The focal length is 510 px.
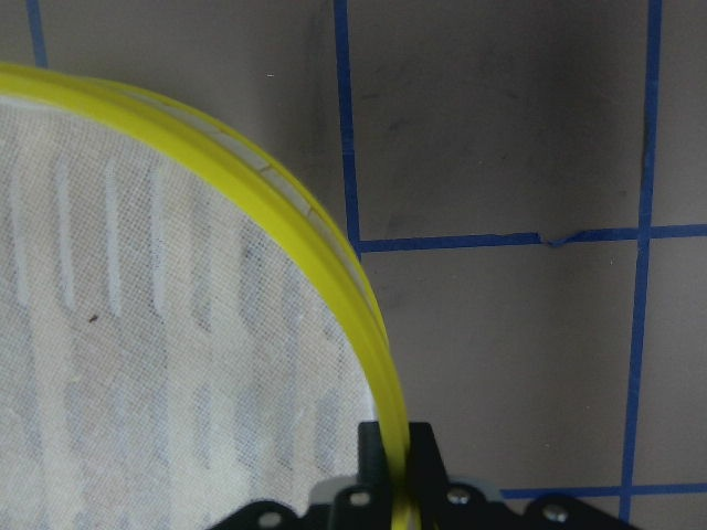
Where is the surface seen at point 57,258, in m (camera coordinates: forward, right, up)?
(0.219, -0.130, 0.001)

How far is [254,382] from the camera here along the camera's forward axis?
0.176 meters

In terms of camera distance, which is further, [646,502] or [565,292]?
[646,502]

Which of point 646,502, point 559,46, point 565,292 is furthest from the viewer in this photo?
point 646,502

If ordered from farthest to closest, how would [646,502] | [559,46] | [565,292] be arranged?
[646,502] → [565,292] → [559,46]

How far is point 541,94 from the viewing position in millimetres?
398

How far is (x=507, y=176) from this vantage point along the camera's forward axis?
41.2 centimetres

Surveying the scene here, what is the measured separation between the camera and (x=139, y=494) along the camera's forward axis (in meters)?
0.186

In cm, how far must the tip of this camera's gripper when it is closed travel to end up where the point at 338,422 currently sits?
2.4

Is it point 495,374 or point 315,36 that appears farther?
point 495,374

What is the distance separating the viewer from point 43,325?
0.222m

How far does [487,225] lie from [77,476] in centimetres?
33.1

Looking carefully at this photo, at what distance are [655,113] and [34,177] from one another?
41.8 cm

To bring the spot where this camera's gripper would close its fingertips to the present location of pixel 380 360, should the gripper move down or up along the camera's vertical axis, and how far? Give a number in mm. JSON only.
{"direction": "up", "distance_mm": 34}

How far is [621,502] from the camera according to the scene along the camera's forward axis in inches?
18.45

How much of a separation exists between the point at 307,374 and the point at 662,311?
1.234 ft

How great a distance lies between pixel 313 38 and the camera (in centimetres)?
39.6

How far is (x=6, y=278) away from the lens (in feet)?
0.699

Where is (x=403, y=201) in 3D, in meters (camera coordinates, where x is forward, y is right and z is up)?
(0.419, 0.036, 0.049)

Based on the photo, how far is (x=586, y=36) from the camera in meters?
0.388

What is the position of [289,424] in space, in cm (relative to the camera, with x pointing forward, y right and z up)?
(17.8, -2.4, -5.7)

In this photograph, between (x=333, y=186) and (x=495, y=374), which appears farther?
(x=495, y=374)

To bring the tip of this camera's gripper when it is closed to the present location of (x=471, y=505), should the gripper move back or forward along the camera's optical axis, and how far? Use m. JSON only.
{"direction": "back", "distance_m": 0.050}

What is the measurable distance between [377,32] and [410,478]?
348mm

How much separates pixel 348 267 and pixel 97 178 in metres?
0.127

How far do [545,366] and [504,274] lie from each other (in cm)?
9.1

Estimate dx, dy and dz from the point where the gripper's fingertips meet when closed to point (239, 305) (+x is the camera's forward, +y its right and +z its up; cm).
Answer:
(1.7, -5.3, 4.5)
